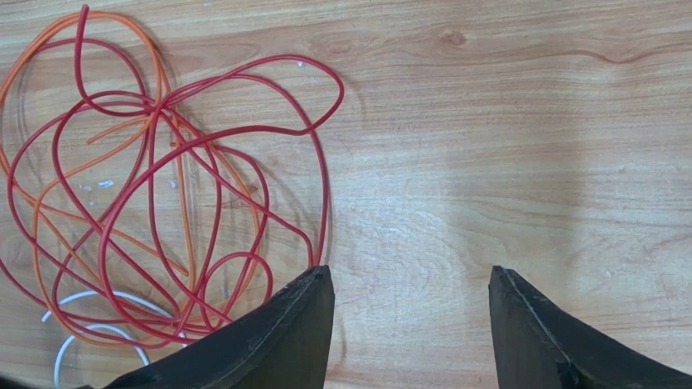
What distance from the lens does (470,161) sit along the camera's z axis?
0.20 m

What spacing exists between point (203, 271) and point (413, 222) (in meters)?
0.10

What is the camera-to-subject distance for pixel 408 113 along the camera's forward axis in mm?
210

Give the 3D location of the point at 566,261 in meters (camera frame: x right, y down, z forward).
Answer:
(0.083, 0.025, 0.192)

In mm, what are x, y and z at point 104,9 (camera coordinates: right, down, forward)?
(-107, -83, 259)

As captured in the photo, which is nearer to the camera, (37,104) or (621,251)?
(621,251)

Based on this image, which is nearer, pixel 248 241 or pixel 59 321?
pixel 248 241

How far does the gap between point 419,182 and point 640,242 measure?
85 mm

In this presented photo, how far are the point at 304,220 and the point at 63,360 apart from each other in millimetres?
161

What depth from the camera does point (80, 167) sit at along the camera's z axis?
0.27 meters

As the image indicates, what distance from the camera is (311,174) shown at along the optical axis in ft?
0.75

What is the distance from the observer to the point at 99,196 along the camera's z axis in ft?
0.89

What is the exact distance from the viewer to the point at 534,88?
0.628ft

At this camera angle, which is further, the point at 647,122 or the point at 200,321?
the point at 200,321

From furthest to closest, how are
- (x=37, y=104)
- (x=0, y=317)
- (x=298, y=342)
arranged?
(x=0, y=317)
(x=37, y=104)
(x=298, y=342)

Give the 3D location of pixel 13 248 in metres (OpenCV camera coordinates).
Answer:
(-0.170, 0.029, 0.296)

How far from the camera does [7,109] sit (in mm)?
287

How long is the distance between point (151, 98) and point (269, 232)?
0.08m

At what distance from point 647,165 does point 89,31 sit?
0.812 ft

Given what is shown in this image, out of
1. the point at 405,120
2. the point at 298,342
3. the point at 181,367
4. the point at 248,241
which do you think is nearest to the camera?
the point at 181,367

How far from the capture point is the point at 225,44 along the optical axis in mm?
238

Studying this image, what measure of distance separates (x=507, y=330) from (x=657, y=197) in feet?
0.34

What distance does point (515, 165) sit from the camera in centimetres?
19.6
